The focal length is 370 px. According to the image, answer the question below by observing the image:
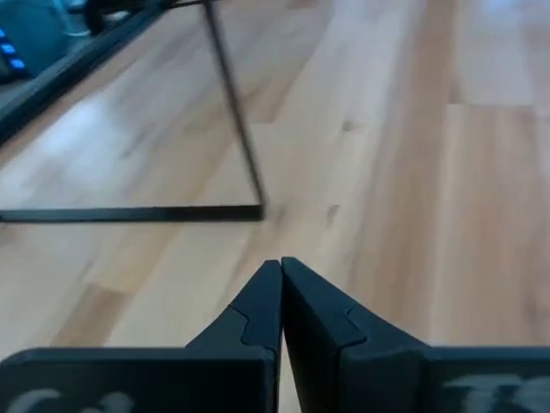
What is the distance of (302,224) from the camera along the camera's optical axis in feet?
0.645

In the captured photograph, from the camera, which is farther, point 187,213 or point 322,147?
point 322,147

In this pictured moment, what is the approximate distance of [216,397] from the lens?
36 mm

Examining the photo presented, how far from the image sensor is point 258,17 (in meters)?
0.421

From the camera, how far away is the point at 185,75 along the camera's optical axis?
1.147 feet

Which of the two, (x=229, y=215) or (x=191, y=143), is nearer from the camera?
(x=229, y=215)

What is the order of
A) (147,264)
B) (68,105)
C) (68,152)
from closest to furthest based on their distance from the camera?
(147,264), (68,152), (68,105)

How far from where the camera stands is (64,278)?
19.7 centimetres

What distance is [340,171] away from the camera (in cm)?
22.0

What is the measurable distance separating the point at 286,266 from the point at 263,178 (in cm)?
13.2

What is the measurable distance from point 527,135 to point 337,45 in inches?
7.06

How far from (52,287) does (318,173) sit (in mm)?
164

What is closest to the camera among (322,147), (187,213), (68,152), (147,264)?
(147,264)

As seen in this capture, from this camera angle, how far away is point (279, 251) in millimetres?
187

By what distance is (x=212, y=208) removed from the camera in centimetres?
21.5

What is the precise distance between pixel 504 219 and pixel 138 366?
18.8 cm

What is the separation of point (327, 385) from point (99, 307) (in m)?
0.151

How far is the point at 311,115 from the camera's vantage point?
10.47 inches

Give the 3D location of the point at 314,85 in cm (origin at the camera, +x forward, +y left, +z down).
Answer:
(29.4, -3.0, -9.4)

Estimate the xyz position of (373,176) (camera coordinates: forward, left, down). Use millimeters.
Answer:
(213, -54, -17)

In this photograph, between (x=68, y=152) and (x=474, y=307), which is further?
(x=68, y=152)

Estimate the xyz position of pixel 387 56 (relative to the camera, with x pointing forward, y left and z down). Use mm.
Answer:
(305, -89, -119)

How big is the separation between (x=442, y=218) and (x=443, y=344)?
0.211 ft
